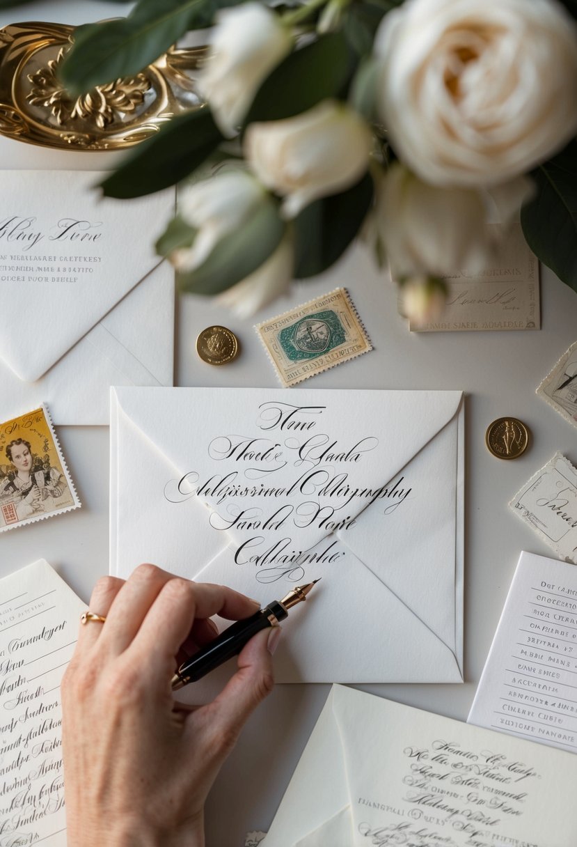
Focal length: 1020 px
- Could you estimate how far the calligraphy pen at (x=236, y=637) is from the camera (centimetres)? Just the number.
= 50.9
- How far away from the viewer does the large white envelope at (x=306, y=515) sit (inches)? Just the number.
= 21.2
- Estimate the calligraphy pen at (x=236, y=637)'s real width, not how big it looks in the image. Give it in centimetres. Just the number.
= 1.2
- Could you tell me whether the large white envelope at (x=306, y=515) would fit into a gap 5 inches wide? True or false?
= False
